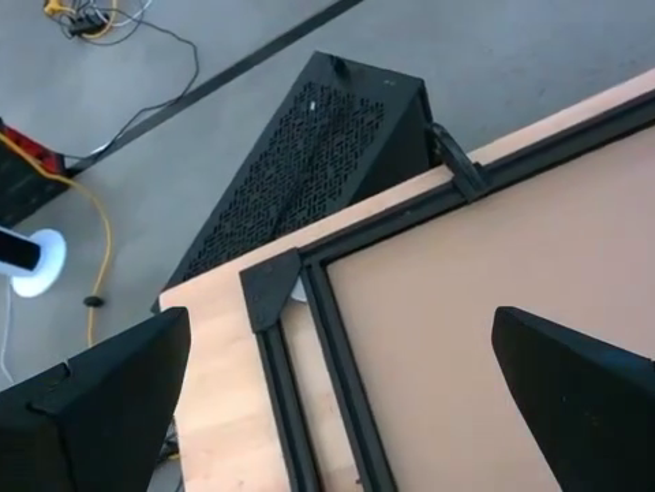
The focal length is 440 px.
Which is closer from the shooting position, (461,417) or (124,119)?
(461,417)

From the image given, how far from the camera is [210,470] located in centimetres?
37.9

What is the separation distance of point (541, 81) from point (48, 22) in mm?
2280

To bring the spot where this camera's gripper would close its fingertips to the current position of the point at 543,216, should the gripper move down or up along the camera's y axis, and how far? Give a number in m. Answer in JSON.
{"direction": "up", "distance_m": 0.042}

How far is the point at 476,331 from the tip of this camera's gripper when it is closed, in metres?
0.23

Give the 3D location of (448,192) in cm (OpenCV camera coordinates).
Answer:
(9.6, -4.3, 36.1)

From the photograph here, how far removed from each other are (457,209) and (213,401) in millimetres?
274

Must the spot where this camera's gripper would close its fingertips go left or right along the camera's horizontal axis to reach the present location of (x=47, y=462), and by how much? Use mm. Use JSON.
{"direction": "left", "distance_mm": 40}

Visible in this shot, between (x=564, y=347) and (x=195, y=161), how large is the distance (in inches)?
56.98

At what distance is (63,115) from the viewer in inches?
70.82

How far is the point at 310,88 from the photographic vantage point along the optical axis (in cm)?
77.8

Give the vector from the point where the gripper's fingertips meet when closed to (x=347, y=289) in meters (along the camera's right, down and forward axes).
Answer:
(0.012, 0.015, 0.254)

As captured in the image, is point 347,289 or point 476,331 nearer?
point 476,331

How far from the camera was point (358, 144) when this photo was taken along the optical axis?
0.70 metres

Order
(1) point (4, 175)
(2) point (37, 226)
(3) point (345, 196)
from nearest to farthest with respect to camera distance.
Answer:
1. (3) point (345, 196)
2. (1) point (4, 175)
3. (2) point (37, 226)

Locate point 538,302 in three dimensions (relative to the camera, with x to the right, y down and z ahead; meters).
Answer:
(0.145, 0.039, 0.312)

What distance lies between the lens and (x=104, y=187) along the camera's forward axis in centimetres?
154.8

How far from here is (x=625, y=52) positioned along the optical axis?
1.09 meters

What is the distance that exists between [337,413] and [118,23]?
2.09 meters

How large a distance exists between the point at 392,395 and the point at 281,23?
4.921 ft

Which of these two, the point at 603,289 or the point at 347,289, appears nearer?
the point at 603,289

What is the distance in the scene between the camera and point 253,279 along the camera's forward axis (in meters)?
0.41

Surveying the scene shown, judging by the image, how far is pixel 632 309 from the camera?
0.29m

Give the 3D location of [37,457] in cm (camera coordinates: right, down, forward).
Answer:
(-3.6, 2.6, 5.2)

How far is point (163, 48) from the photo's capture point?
169.1 cm

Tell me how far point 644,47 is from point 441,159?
103.6 cm

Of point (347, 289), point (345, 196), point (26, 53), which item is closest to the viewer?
point (347, 289)
